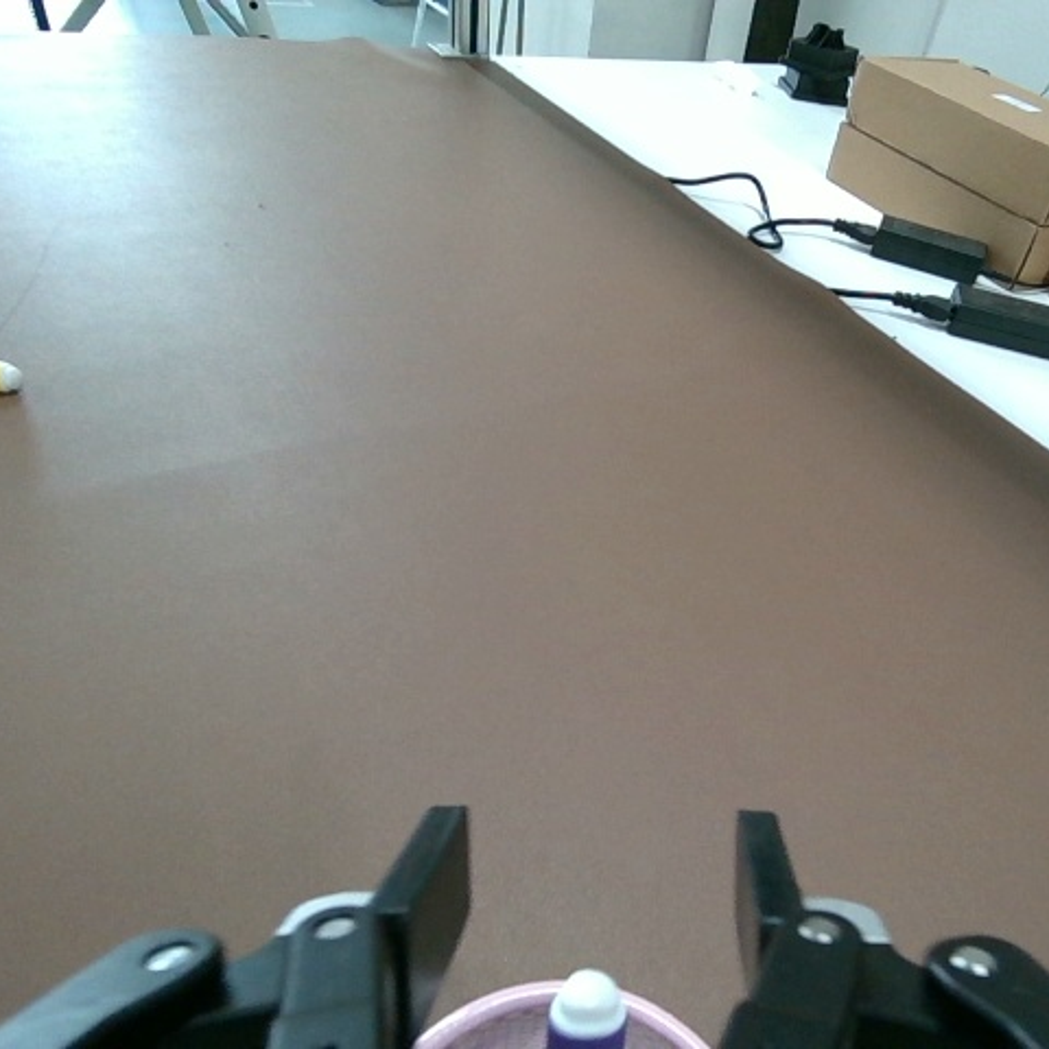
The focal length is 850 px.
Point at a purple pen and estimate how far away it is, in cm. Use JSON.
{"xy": [588, 1010], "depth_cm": 16.2}
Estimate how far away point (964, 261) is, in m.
0.808
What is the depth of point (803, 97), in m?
1.210
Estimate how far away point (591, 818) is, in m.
0.328
